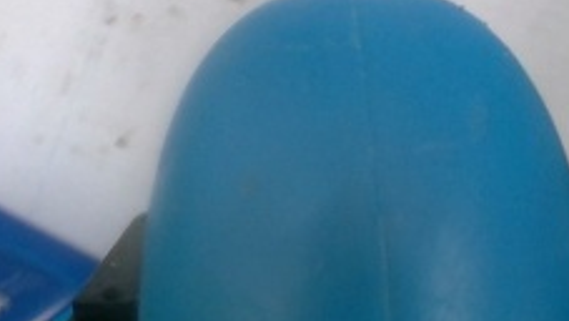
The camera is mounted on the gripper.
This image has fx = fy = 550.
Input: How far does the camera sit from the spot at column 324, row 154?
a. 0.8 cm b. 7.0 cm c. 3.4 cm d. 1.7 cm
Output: b.
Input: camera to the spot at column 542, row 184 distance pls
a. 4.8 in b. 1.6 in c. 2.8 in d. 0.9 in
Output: c.
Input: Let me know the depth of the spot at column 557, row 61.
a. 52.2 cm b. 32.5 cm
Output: b.
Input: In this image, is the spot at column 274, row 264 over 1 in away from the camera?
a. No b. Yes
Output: b.
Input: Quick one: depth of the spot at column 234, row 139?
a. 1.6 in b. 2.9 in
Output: b.
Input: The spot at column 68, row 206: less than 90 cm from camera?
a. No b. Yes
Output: b.
